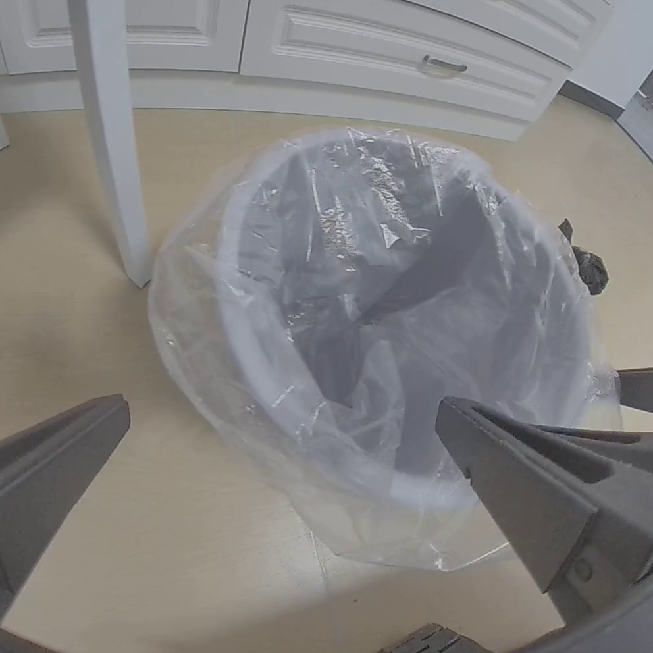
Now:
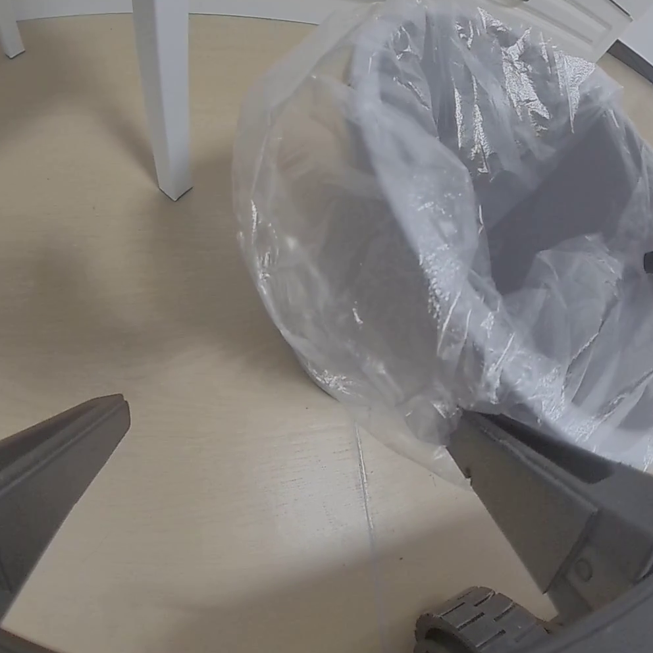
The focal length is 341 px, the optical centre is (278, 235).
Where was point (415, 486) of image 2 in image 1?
[364, 534]
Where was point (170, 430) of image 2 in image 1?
[139, 488]
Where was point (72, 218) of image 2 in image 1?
[53, 304]
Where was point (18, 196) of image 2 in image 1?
[6, 283]
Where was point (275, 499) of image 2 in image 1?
[233, 547]
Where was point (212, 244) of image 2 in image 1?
hidden
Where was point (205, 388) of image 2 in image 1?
[169, 451]
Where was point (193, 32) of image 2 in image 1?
[160, 127]
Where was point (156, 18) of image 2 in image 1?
[110, 158]
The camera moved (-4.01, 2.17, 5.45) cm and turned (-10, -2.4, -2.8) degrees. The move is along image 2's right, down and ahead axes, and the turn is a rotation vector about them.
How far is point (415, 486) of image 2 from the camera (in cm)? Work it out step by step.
Match in image 1: (364, 534)
Lens distortion: too large to triangulate
Depth ≈ 25.6 cm
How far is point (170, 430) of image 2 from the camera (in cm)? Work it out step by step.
Match in image 1: (139, 488)
Lens distortion: too large to triangulate
Depth ≈ 24.6 cm
